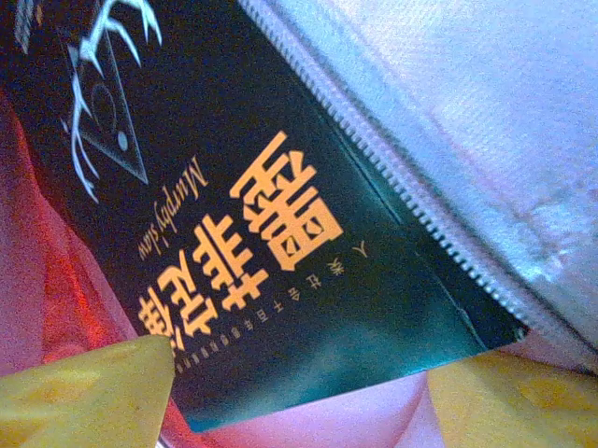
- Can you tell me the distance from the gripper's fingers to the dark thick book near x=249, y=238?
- ~3.3 cm.
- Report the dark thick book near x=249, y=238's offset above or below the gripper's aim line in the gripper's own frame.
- 2.7 cm up.
